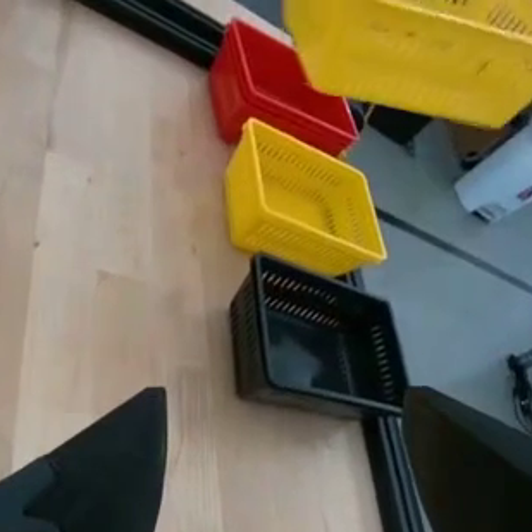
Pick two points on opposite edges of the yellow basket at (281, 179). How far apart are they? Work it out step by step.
Physical size ~ 16.1 cm
Edges: (226, 175), (381, 238)
Apparent size = sqrt((381 - 226)**2 + (238 - 175)**2) = 167 px
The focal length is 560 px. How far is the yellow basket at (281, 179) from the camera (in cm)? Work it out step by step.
Distance from the camera = focal length * physical size / apparent size = 560 * 16.1 / 167 = 54.0 cm
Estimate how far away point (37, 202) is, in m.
0.396
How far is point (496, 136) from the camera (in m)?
3.316
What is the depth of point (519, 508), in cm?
7.0
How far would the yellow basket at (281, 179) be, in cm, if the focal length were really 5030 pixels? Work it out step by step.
Distance from the camera = focal length * physical size / apparent size = 5030 * 16.1 / 167 = 484.9 cm
